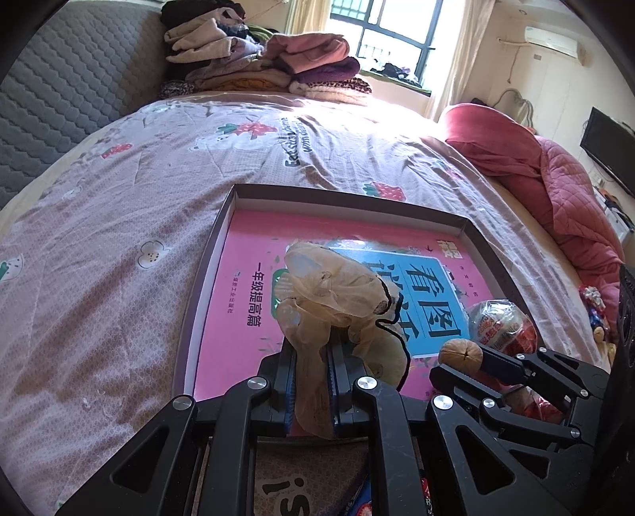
What is the depth value of the strawberry-print sheet located at (119, 206), in inches? Roughly is fine. Answer in a sentence.
Answer: The strawberry-print sheet located at (119, 206) appears at a camera distance of 8 inches.
How far apart are the sheer beige drawstring pouch located at (330, 278) and the strawberry-print sheet located at (119, 206) in real space, point to point, in inches? Roughly is fine. Answer in a sentence.
Answer: A string stretched from the sheer beige drawstring pouch located at (330, 278) to the strawberry-print sheet located at (119, 206) would measure 11 inches.
Going by depth from the camera, is the sheer beige drawstring pouch located at (330, 278) the nearer one relative to the shallow box tray located at (348, 198)? True or false?
Answer: true
How far is the point at (385, 355) from where the picture was taken, in inches? Roughly is fine. Answer in a sentence.
Answer: Seen from the camera, the point at (385, 355) lies at a depth of 4 inches.
Does the camera see the point at (433, 104) at a greater distance than the point at (257, 98)? True or false?
Answer: true
How far into the scene is the point at (251, 306), counting from the camera, in inches? Roughly is fine. Answer in a sentence.
Answer: The camera sees the point at (251, 306) at a depth of 7 inches.
Need depth of the point at (400, 138) from the camera. Answer in inches. Roughly is fine. Answer in a sentence.
Answer: The z-distance from the camera to the point at (400, 138) is 21 inches.
Depth reading at the point at (380, 137), in inches? Roughly is fine. Answer in a sentence.
Answer: The camera depth at the point at (380, 137) is 20 inches.
